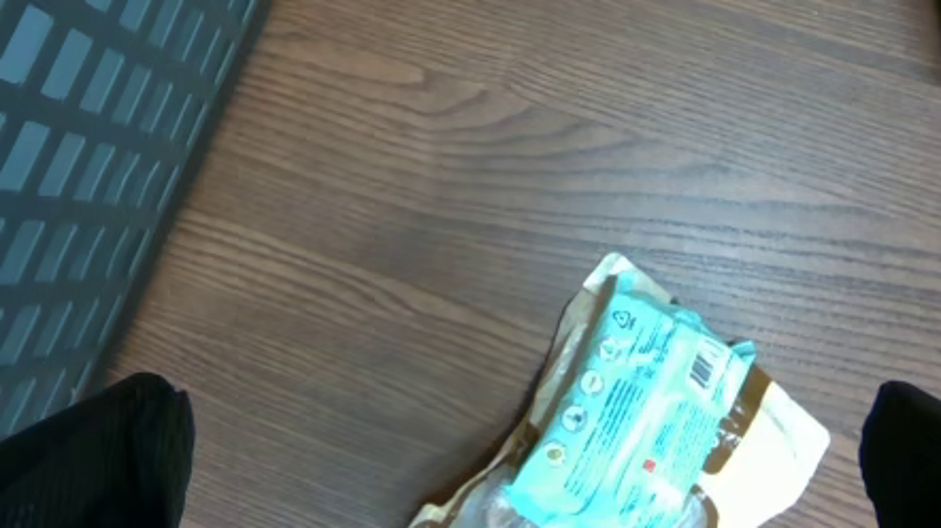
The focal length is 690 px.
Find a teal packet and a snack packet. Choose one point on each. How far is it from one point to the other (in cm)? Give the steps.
Teal packet: pixel (612, 467), depth ≈ 33.0 cm
Snack packet: pixel (665, 448), depth ≈ 33.2 cm
Offset in the image plane ≈ 2.7 cm
Depth offset = 33.2 - 33.0 = 0.2 cm
Total distance = √(offset in the image plane² + depth offset²) = √(2.7² + 0.2²) = 2.7 cm
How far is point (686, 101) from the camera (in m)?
0.406
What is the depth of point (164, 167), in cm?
34.9
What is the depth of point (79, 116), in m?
0.266
